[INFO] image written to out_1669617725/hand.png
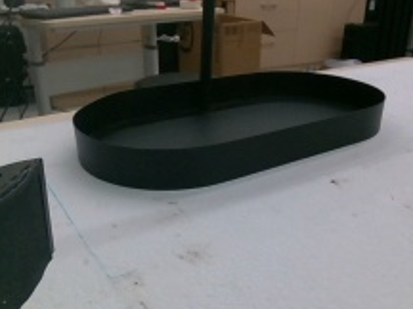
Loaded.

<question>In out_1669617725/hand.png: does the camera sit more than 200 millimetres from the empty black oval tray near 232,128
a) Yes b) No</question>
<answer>a</answer>
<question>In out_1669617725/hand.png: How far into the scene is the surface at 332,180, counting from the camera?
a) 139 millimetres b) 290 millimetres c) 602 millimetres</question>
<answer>b</answer>
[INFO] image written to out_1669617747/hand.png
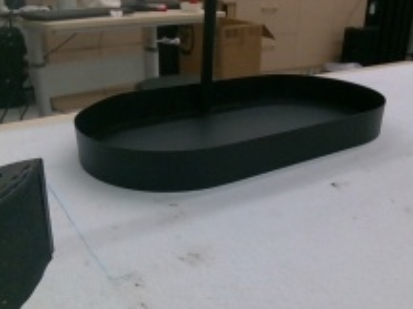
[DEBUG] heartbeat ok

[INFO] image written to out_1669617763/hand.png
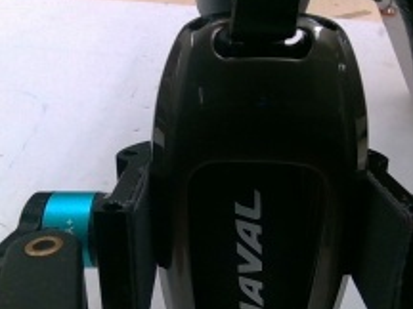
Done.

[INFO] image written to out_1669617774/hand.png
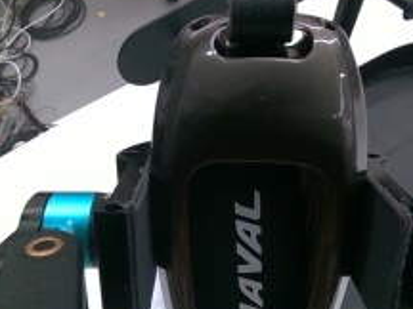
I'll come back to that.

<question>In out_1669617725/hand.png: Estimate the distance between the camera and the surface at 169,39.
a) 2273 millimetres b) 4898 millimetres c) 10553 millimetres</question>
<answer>a</answer>
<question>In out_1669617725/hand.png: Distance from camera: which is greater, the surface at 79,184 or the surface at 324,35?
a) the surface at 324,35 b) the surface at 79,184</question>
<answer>a</answer>
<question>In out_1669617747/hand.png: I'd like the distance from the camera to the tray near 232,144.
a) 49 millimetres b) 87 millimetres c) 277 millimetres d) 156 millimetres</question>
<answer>c</answer>
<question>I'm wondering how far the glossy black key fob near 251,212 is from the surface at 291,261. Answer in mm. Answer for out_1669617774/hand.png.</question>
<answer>13 millimetres</answer>
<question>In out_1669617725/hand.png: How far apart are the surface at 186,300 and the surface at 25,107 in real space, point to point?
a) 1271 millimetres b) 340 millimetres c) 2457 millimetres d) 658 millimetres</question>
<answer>c</answer>
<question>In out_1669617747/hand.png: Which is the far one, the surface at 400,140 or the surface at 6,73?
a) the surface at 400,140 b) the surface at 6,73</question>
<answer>b</answer>
